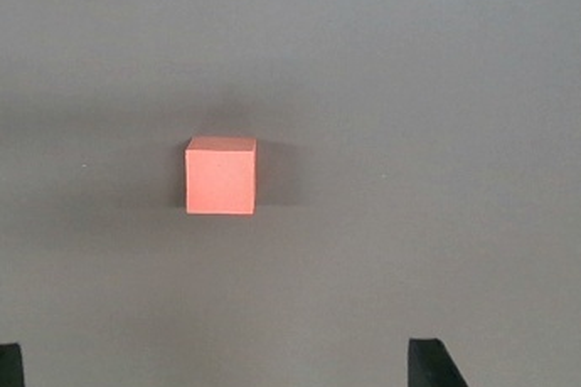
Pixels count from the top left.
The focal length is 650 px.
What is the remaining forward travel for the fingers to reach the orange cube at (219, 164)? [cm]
42.6 cm
